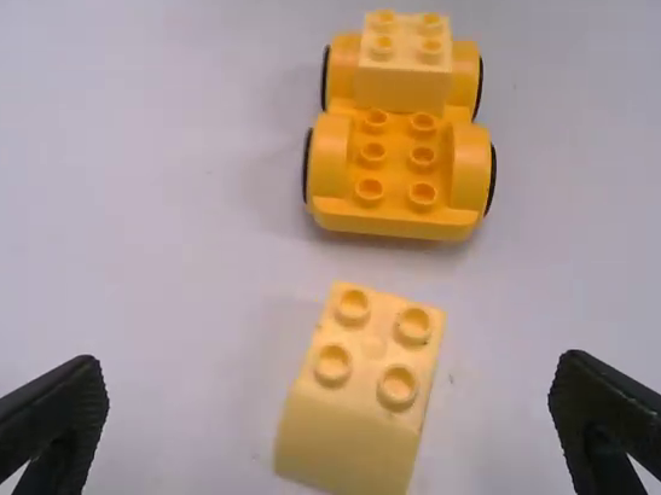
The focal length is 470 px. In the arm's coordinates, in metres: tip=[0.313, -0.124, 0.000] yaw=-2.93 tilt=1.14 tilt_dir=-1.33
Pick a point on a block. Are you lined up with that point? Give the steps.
Block: pixel (357, 403)
Going straight down, the gripper lands at: (336, 408)
Error right in the picture: about 0.005 m
Error up in the picture: about 0.001 m
Picture right, in the arm's axes = (cos(yaw), sin(yaw)) = (cos(-2.93), sin(-2.93)) = (-0.978, -0.210)
Picture up, in the arm's axes = (-sin(yaw), cos(yaw)) = (0.210, -0.978)
Move = error right * picture right + error up * picture up = 0.005 * (-0.978, -0.210) + 0.001 * (0.210, -0.978) = (-0.005, -0.002) m
New position = tip + move = (0.313, -0.124) + (-0.005, -0.002) = (0.308, -0.126) m
Length of the move = sqrt((-0.005)^2 + (-0.002)^2) = 0.005 m
Lined up (within 0.02 m)? 0.005 < 0.02, so yes
